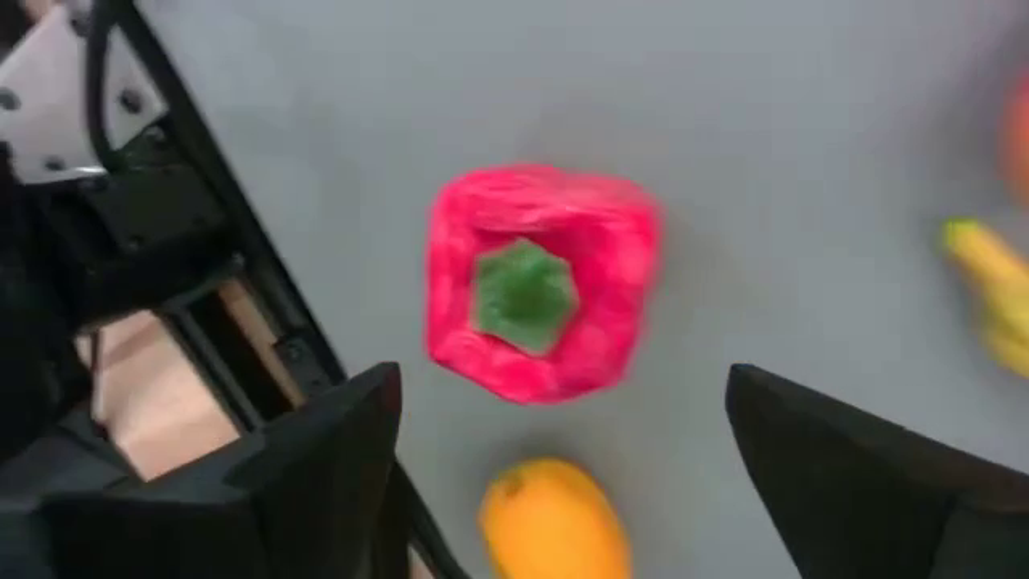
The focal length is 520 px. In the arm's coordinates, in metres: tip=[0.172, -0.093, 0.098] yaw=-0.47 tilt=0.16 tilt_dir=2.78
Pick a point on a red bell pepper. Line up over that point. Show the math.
Red bell pepper: at (539, 282)
Going straight down, the gripper lands at: (576, 326)
Error right in the picture ≈ -0.010 m
Error up in the picture ≈ 0.011 m
Picture right, in the arm's axes = (cos(yaw), sin(yaw)) = (cos(-0.47), sin(-0.47)) = (0.892, -0.453)
Picture up, in the arm's axes = (-sin(yaw), cos(yaw)) = (0.453, 0.892)
Move = error right * picture right + error up * picture up = -0.010 * (0.892, -0.453) + 0.011 * (0.453, 0.892) = (-0.004, 0.014) m
New position = tip + move = (0.172, -0.093) + (-0.004, 0.014) = (0.168, -0.079) m
Length of the move = sqrt((-0.004)^2 + 0.014^2) = 0.015 m
Lined up before moving (within 0.02 m)? 0.015 < 0.02, so yes
